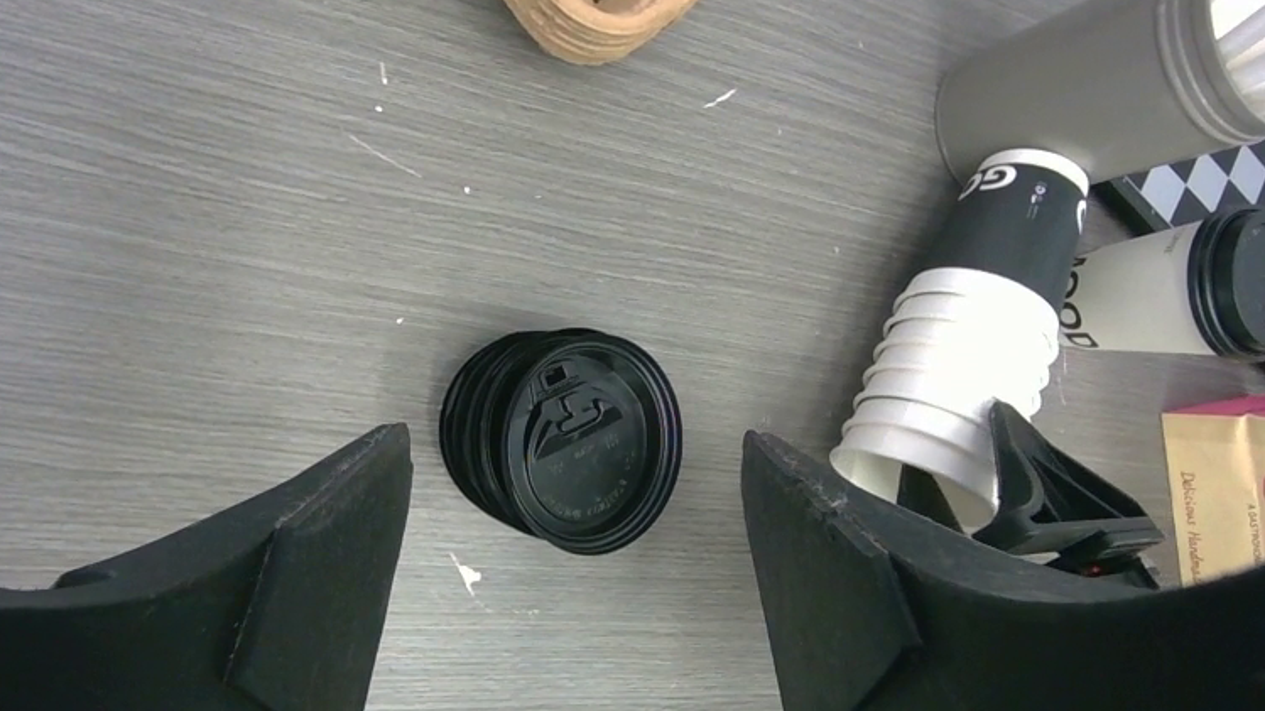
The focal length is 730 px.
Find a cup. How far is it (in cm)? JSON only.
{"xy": [1189, 291], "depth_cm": 39.8}
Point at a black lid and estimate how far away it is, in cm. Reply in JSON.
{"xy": [1245, 257], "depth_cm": 39.1}
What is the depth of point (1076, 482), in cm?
32.5
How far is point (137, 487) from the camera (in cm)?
30.7
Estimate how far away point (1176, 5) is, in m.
0.34
